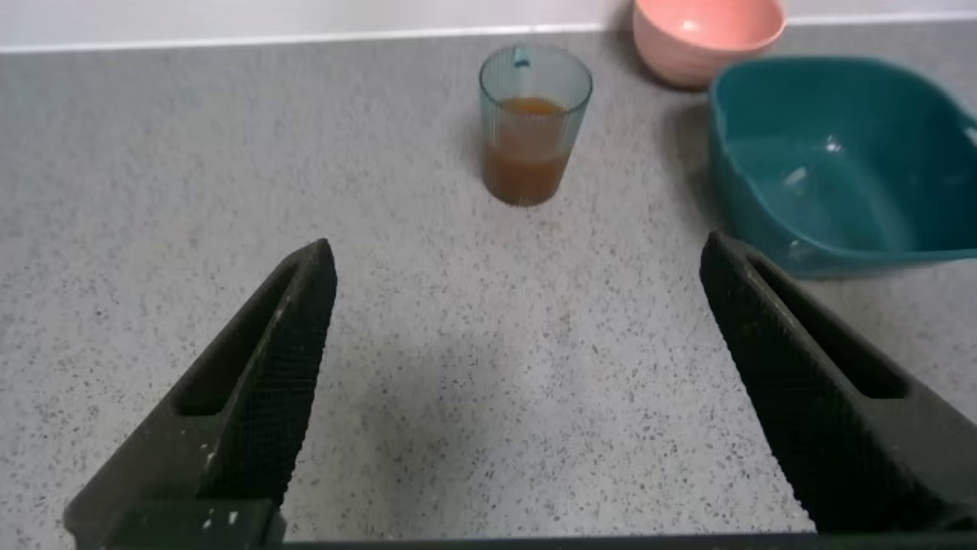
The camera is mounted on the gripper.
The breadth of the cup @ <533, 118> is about 3.0 inches.
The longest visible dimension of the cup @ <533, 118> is 5.0 inches.
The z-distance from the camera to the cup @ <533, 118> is 13.7 inches.
